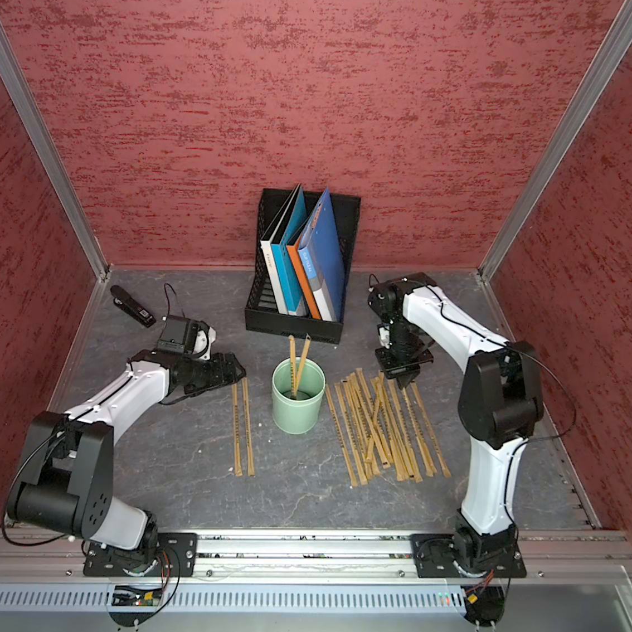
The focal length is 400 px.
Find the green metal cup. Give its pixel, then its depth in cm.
(300, 415), 86.7 cm
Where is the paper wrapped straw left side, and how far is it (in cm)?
(251, 471), 85.4 cm
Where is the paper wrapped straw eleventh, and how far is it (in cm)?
(385, 462), 84.9 cm
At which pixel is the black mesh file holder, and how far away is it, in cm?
(262, 313), 102.4 cm
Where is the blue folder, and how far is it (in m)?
(320, 237), 0.907 m
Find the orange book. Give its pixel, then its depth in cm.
(292, 248), 86.9 cm
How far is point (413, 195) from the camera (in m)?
1.06
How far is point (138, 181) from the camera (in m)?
1.03
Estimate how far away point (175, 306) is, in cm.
113.9
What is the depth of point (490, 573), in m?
0.73
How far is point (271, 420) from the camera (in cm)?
92.5
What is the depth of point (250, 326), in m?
1.08
